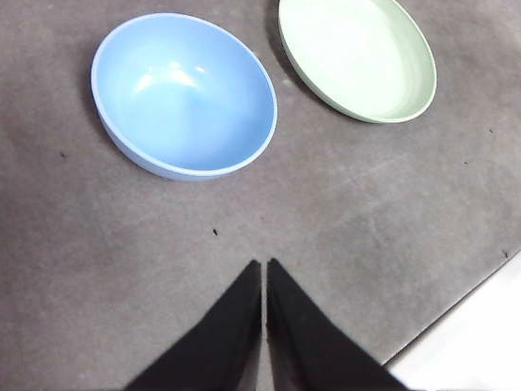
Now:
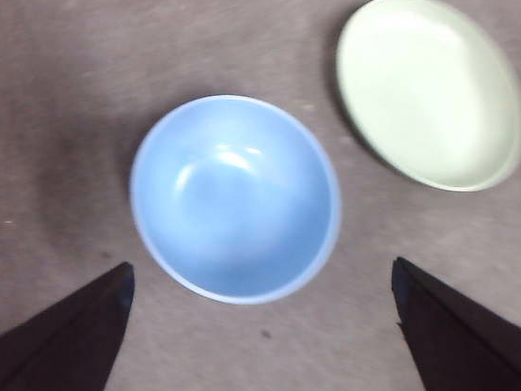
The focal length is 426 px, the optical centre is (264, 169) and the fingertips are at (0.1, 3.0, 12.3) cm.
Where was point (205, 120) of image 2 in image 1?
[156, 34]
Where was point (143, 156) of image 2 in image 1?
[101, 51]
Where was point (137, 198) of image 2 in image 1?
[95, 84]
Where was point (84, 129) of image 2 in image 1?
[46, 50]
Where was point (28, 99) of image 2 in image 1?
out of view
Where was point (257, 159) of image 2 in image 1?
[203, 78]
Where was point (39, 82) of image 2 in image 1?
[4, 8]
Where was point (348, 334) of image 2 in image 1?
[290, 236]
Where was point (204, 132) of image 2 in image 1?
[156, 45]
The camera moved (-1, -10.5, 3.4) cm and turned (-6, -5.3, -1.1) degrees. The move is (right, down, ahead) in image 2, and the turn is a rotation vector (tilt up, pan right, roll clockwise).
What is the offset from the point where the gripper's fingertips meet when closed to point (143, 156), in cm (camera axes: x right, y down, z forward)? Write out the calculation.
In image 1: (101, 51)
Lens distortion: small
With the camera's turn undone = (101, 51) rotated by (6, 5.3, 1.1) degrees = (143, 3)
Parallax in y = 3 − 156 = -153 px
Pixels from centre = 3 − 169 = -166 px
Depth = (focal length × move down − pixels from centre × move ahead) ÷ parallax = (426 × (-10.5) − (-166) × 3.4) ÷ (-153) = (-4473 − (-564.4)) ÷ (-153) = -3908.6 ÷ (-153) = 25.5 cm
Right of the camera = (x − centre x) × depth ÷ focal length = (143 − 264) × 25.5 ÷ 426 = -7.2 cm
Down from the camera = (y − centre y) × depth ÷ focal length = (156 − 169) × 25.5 ÷ 426 = -0.8 cm
From the fingertips = (right, down, depth) − fingertips = (-7.2, -0.8, 25.5) − (0.1, 3.0, 12.3) = (-7.3, -3.8, 13.2) cm
Would the fingertips close on that exact spot? no
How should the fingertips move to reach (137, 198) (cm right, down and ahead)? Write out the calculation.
In image 1: (95, 84)
Lens distortion: small
With the camera's turn undone = (95, 84) rotated by (6, 5.3, 1.1) degrees = (137, 37)
Parallax in y = 37 − 198 = -161 px
Pixels from centre = 37 − 169 = -132 px
Depth = (focal length × move down − pixels from centre × move ahead) ÷ parallax = (426 × (-10.5) − (-132) × 3.4) ÷ (-161) = (-4473 − (-448.8)) ÷ (-161) = -4024.2 ÷ (-161) = 25.0 cm
Right of the camera = (x − centre x) × depth ÷ focal length = (137 − 264) × 25.0 ÷ 426 = -7.5 cm
Down from the camera = (y − centre y) × depth ÷ focal length = (198 − 169) × 25.0 ÷ 426 = 1.7 cm
From the fingertips = (right, down, depth) − fingertips = (-7.5, 1.7, 25.0) − (0.1, 3.0, 12.3) = (-7.6, -1.3, 12.7) cm
Would the fingertips close on that exact spot? no
